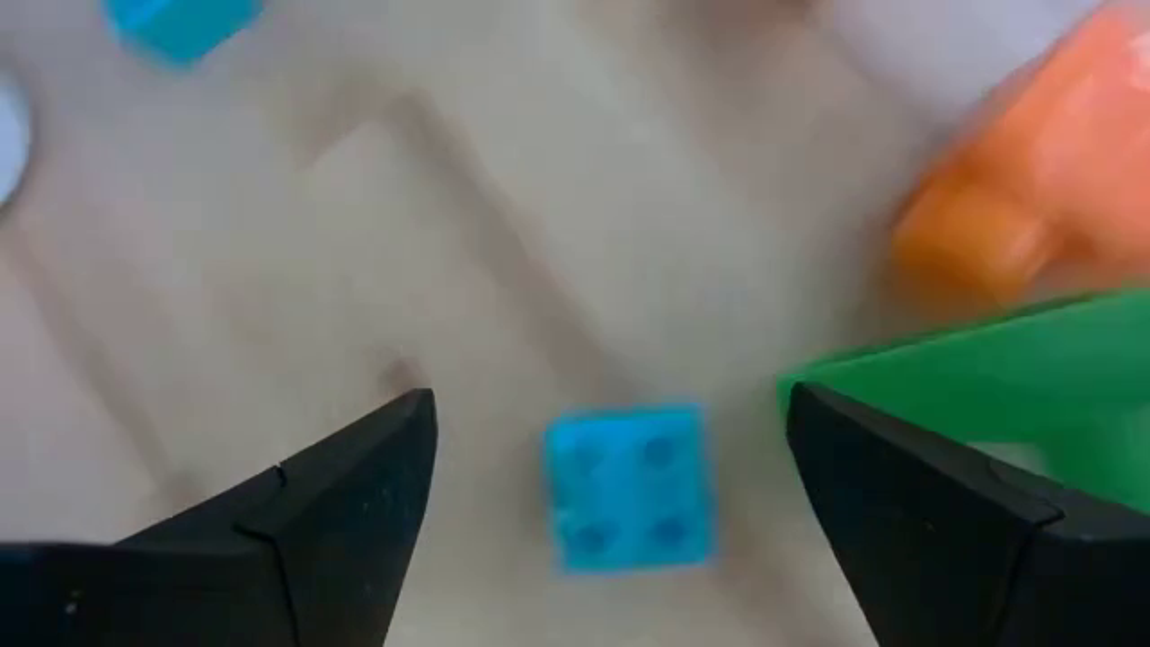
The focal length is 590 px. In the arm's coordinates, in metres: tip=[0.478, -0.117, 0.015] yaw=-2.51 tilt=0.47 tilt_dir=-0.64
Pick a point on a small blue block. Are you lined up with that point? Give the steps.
Small blue block: at (631, 486)
Going straight down, the gripper lands at: (628, 418)
Gap right in the image ≈ 0.001 m
Gap up in the image ≈ -0.013 m
Image right, in the arm's axes = (cos(yaw), sin(yaw)) = (cos(-2.51), sin(-2.51)) = (-0.807, -0.590)
Image up, in the arm's axes = (-sin(yaw), cos(yaw)) = (0.590, -0.807)
Move = gap right * image right + gap up * image up = 0.001 * (-0.807, -0.590) + (-0.013) * (0.590, -0.807) = (-0.008, 0.010) m
New position = tip + move = (0.478, -0.117) + (-0.008, 0.010) = (0.470, -0.107) m
Length of the move = sqrt((-0.008)^2 + 0.010^2) = 0.013 m
Lined up (within 0.02 m)? 0.013 < 0.02, so yes
